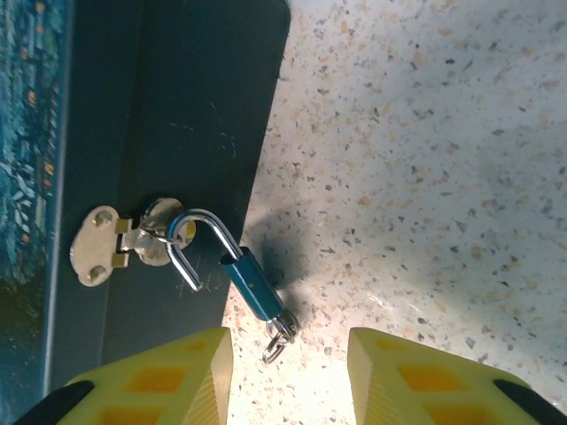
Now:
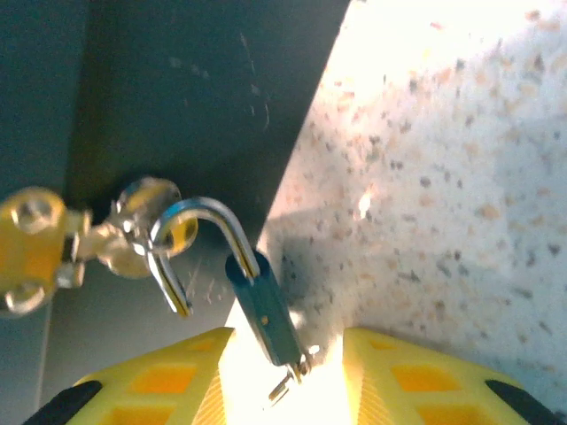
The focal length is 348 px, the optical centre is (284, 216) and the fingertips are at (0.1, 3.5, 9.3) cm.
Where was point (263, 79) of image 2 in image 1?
[228, 127]
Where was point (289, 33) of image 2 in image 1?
[241, 99]
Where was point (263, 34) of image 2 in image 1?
[224, 101]
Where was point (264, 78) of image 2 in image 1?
[229, 126]
